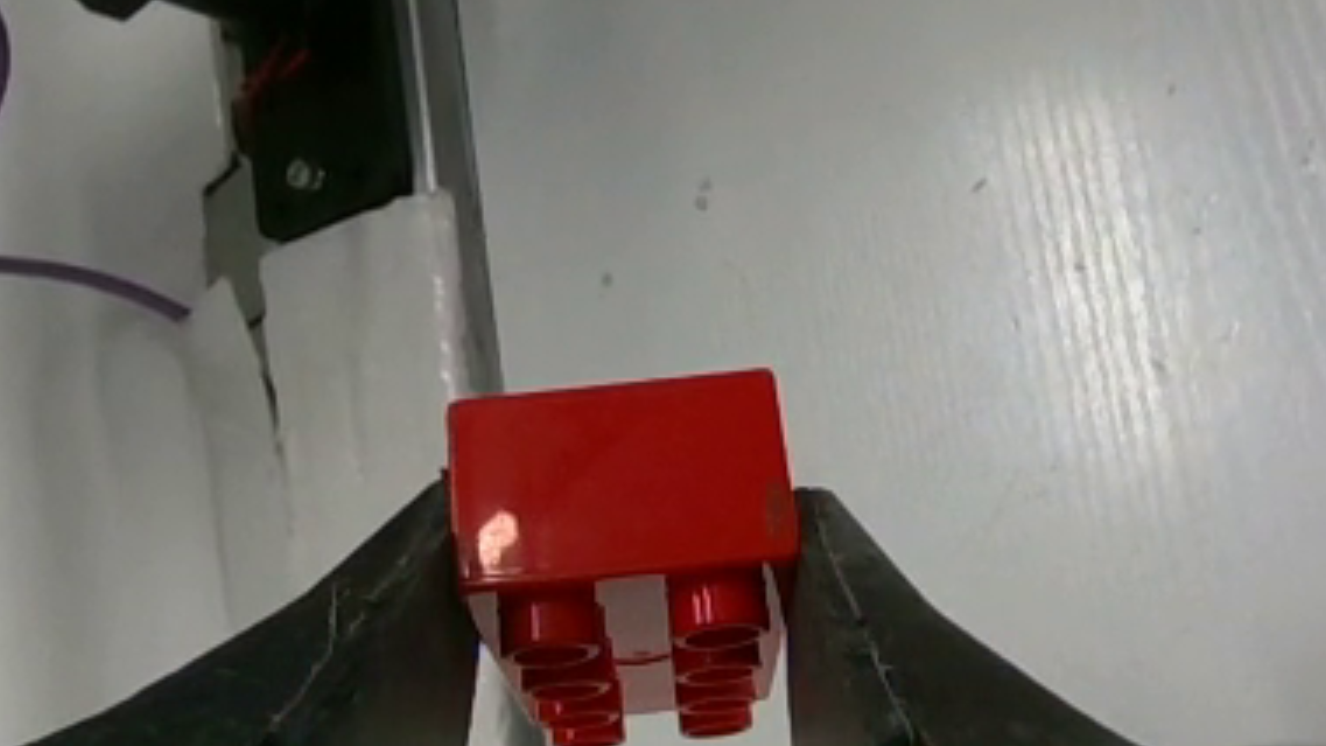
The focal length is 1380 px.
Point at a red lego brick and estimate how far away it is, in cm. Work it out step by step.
Location: (628, 527)
Endpoints: (459, 582), (796, 547)
Size in pixels = √((796 - 459)² + (582 - 547)²) = 339 px
Real size ≈ 3.0 cm
Distance = focal length × real size / size in pixels = 1380 × 3.0 / 339 = 12.2 cm
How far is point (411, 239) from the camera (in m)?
0.449
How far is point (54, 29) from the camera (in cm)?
61.5
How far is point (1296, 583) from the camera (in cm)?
29.1
